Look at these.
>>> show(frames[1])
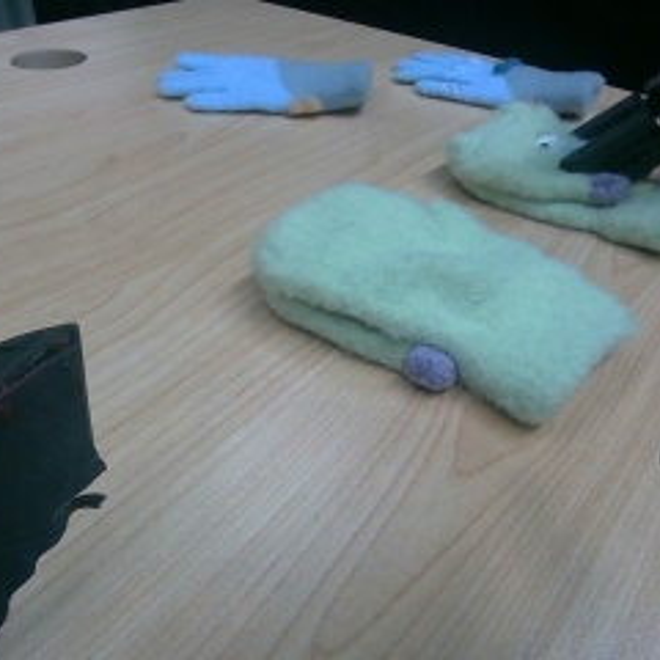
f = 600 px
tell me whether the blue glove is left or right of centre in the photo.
right
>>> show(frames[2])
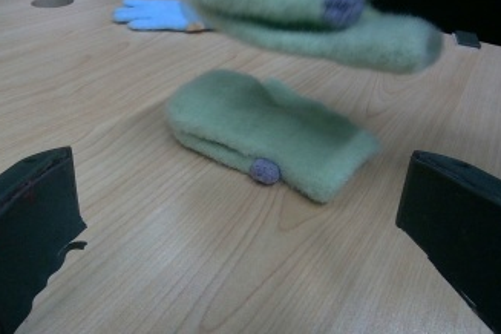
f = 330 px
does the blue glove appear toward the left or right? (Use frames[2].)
left
